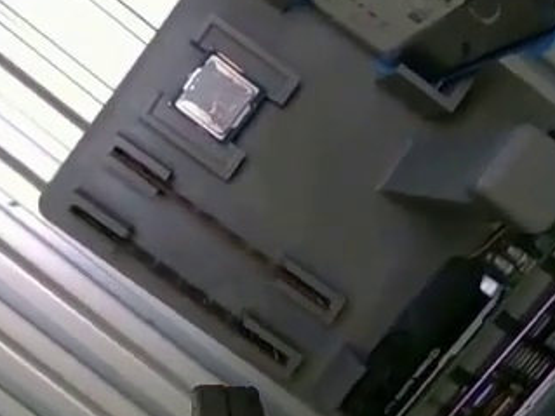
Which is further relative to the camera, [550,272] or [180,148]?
[550,272]

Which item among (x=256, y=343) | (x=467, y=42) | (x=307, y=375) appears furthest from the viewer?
(x=307, y=375)

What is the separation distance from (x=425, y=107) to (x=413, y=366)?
0.129 meters

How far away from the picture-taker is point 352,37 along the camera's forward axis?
364 millimetres

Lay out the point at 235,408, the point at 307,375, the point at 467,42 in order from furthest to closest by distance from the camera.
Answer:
the point at 307,375 → the point at 467,42 → the point at 235,408

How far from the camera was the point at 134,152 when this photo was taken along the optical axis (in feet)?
1.103

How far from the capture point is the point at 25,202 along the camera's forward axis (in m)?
0.357

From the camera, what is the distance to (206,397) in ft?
0.515

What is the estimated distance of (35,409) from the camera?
0.365 m

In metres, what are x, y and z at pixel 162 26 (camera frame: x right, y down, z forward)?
(-0.060, -0.094, 0.355)

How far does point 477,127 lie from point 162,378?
0.216 m

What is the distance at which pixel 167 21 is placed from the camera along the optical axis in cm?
35.5

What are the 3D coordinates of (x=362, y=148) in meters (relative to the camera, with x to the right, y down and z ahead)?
(0.044, -0.031, 0.373)

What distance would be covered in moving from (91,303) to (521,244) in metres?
0.215

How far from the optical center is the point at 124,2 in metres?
0.358

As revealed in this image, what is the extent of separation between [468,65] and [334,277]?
5.01 inches

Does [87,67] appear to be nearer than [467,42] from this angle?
No

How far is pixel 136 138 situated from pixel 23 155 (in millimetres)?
64

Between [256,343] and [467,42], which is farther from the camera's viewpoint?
[256,343]

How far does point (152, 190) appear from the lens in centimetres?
33.6

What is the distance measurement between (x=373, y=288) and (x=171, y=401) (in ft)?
0.413

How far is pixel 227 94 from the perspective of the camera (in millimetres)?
350

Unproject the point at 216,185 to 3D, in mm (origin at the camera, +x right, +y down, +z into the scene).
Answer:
(-33, -12, 362)
